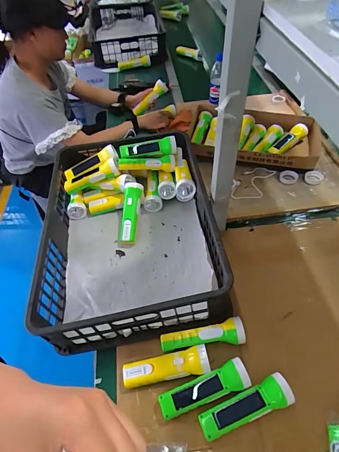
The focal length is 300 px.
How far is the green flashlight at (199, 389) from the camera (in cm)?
55.1
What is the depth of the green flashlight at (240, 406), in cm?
53.2
